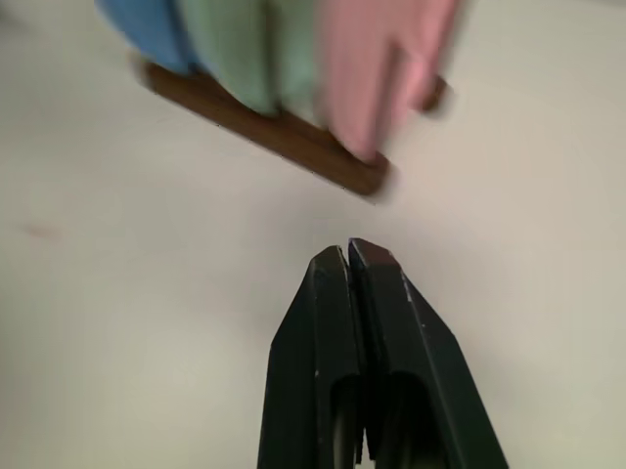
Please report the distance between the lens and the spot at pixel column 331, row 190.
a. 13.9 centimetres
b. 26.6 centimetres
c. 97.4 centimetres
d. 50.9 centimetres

b

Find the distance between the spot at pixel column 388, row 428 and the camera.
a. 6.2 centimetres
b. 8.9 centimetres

a

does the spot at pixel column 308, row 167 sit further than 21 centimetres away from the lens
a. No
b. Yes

b

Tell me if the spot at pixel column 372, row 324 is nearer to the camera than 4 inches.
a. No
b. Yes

b

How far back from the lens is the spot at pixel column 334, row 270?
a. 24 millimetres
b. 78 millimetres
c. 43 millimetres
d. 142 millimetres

b

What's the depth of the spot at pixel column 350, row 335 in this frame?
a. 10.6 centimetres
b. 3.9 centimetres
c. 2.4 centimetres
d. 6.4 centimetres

d

